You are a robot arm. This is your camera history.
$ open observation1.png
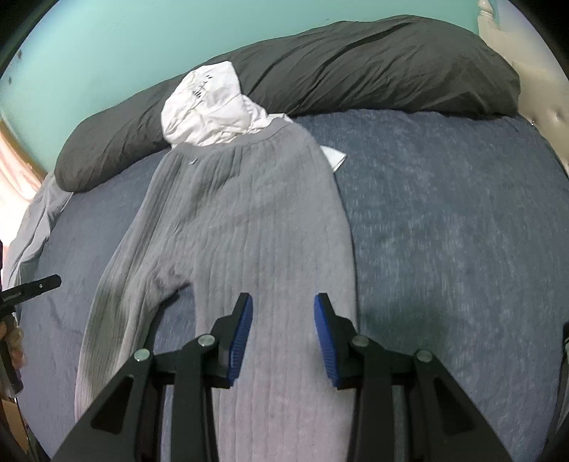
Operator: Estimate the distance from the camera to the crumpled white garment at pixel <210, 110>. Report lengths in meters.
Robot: 0.398 m
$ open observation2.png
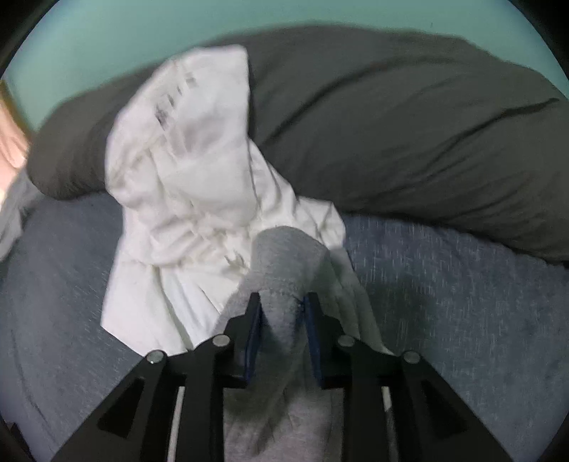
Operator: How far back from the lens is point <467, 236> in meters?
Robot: 0.208 m
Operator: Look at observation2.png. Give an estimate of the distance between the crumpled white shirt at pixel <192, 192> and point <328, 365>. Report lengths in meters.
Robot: 0.188 m
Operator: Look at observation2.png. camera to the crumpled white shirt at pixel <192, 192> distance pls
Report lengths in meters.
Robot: 0.196 m
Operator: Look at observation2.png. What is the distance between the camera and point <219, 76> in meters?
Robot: 0.174 m
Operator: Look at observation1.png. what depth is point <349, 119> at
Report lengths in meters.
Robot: 0.401 m
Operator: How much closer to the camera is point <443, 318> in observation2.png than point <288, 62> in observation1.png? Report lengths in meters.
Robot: 0.186 m
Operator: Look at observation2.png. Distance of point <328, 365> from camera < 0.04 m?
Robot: nope
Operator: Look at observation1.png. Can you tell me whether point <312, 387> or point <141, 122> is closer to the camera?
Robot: point <312, 387>
